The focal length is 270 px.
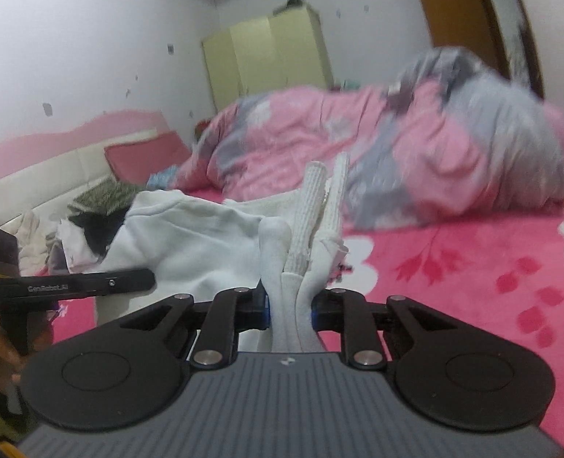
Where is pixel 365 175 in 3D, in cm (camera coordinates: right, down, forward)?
(18.3, -11.7, 56.9)

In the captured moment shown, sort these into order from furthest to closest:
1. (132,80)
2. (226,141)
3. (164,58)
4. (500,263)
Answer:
1. (164,58)
2. (132,80)
3. (226,141)
4. (500,263)

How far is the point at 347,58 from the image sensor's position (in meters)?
2.069

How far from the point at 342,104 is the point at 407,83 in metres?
0.257

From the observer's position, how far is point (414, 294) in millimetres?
346

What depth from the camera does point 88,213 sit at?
692 mm

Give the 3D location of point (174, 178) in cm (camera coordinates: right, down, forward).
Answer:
(-56.0, -25.8, 132.1)

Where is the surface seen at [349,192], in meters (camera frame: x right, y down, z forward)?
(0.147, -0.080, 0.578)

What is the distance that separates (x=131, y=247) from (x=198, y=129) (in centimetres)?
209.6

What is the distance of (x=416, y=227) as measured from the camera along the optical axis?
1.640ft

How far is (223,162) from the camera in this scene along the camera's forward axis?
1.021m

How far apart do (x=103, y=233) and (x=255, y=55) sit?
1.951 meters

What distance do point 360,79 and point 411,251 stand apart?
2.212 metres

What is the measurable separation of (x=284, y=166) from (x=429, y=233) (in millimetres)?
472

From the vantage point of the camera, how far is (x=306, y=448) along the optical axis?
1.38 inches

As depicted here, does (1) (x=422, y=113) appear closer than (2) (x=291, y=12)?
Yes

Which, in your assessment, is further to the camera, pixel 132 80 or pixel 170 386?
pixel 132 80

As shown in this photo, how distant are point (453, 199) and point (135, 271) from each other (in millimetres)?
527

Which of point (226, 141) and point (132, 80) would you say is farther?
point (132, 80)

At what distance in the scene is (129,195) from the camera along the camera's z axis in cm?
110.4

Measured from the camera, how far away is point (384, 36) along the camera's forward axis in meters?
1.838

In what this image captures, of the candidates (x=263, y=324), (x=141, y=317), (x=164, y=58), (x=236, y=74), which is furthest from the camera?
(x=236, y=74)

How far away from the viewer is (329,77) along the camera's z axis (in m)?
2.049
